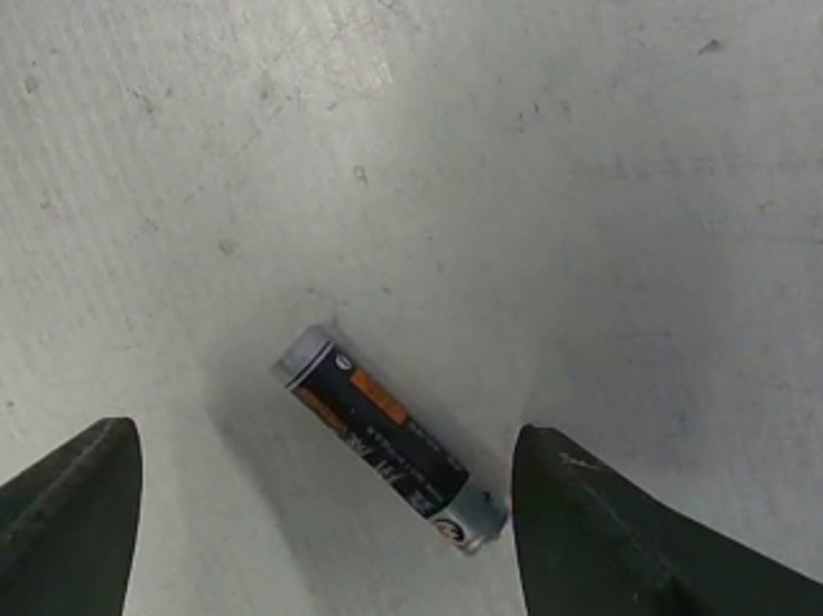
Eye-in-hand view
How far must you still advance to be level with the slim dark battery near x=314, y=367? About 0.011 meters
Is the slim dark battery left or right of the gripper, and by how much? Left 0.001 meters
